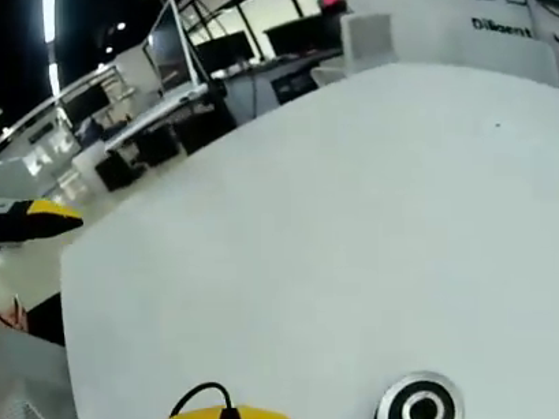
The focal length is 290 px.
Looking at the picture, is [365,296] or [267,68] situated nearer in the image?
[365,296]

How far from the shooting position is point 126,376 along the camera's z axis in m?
0.160

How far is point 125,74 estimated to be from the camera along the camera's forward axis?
421.3 cm

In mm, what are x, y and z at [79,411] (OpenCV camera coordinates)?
(-145, 146, 135)

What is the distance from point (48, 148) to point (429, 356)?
18.488 feet

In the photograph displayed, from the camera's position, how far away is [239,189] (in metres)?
0.355

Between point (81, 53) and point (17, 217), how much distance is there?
17.422ft

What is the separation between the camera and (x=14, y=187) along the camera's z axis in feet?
11.570

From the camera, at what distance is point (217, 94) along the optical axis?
2.356ft

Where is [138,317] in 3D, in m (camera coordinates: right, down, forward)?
(-0.118, 0.089, 0.210)

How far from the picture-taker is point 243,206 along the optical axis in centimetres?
31.3

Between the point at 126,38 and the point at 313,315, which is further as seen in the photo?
the point at 126,38

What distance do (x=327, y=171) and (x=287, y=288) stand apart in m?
0.171

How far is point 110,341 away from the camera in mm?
193

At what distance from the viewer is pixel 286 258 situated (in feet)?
0.732

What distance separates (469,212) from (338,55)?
7.726 ft

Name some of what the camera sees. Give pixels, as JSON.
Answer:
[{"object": "thin black ring", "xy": [197, 389]}]

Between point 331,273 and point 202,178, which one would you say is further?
point 202,178
